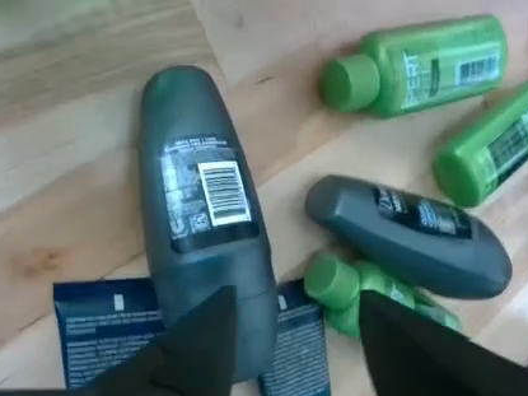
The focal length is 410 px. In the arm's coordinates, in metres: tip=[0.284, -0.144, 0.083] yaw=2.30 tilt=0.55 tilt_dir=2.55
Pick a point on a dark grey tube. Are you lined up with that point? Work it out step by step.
Dark grey tube: pixel (201, 218)
Spot straight below the gripper: (238, 269)
Error right in the image ≈ -0.010 m
Error up in the image ≈ 0.018 m
Image right, in the arm's axes = (cos(yaw), sin(yaw)) = (cos(2.30), sin(2.30)) = (-0.666, 0.746)
Image up, in the arm's axes = (-sin(yaw), cos(yaw)) = (-0.746, -0.666)
Move = error right × image right + error up × image up = -0.010 × (-0.666, 0.746) + 0.018 × (-0.746, -0.666) = (-0.007, -0.019) m
New position = tip + move = (0.284, -0.144) + (-0.007, -0.019) = (0.277, -0.163) m
Length of the move = √((-0.007)² + (-0.019)²) = 0.02025 m
Lined up (within 0.02 m)? 0.02025 ≥ 0.02, so no
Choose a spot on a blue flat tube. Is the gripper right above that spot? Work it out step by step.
Blue flat tube: pixel (106, 334)
Spot straight below the gripper: (238, 269)
Error right in the image ≈ -0.039 m
Error up in the image ≈ -0.028 m
Image right, in the arm's axes = (cos(yaw), sin(yaw)) = (cos(2.30), sin(2.30)) = (-0.666, 0.746)
Image up, in the arm's axes = (-sin(yaw), cos(yaw)) = (-0.746, -0.666)
Move = error right × image right + error up × image up = -0.039 × (-0.666, 0.746) + (-0.028) × (-0.746, -0.666) = (0.047, -0.010) m
New position = tip + move = (0.284, -0.144) + (0.047, -0.010) = (0.331, -0.154) m
Length of the move = √(0.047² + (-0.010)²) = 0.048 m
Lined up (within 0.02 m)? 0.048 ≥ 0.02, so no
